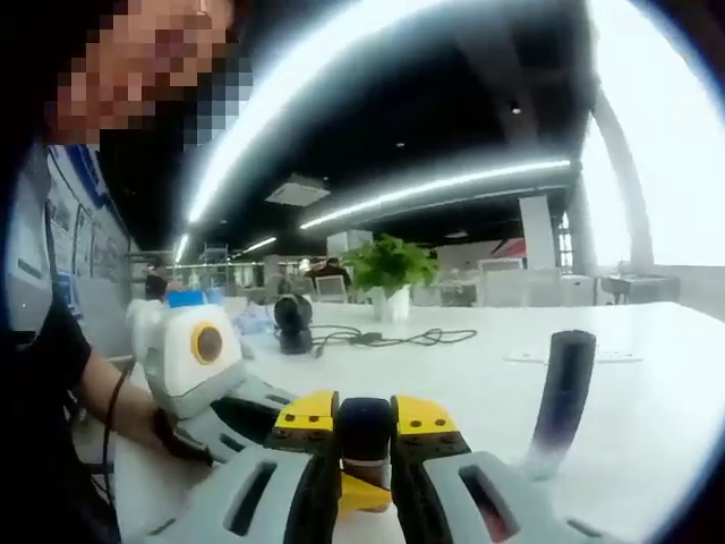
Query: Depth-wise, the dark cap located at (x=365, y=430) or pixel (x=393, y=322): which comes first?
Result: dark cap located at (x=365, y=430)
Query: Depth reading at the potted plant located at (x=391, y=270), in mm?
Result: 845
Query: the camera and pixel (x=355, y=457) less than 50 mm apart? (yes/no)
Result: No
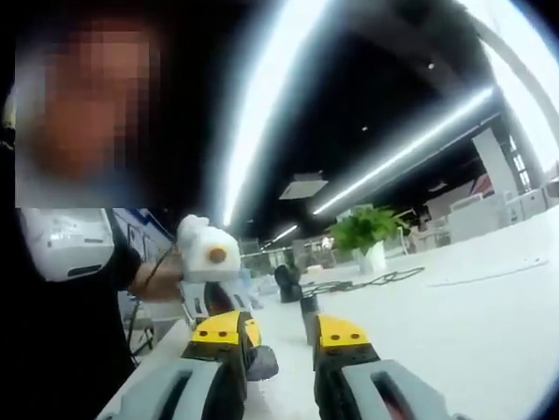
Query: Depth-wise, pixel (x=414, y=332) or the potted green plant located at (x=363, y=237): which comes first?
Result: pixel (x=414, y=332)
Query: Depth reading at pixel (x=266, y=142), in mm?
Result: 3130
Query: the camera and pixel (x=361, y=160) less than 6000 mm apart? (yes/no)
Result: Yes
